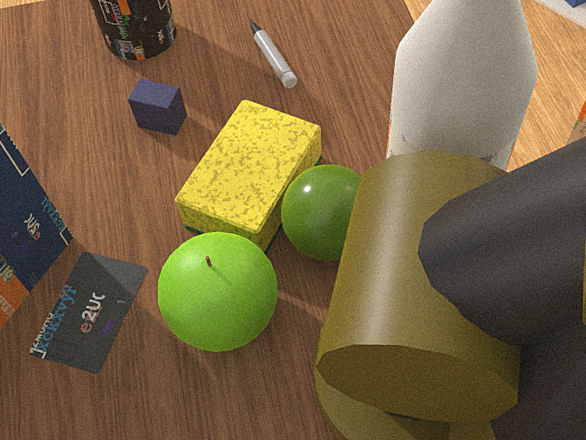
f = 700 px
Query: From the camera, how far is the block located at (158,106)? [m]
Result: 0.571
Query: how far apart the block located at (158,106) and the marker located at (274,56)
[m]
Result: 0.119
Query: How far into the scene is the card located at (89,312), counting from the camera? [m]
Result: 0.516
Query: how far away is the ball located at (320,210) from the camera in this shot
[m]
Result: 0.475
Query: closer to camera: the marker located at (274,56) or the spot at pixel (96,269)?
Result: spot at pixel (96,269)
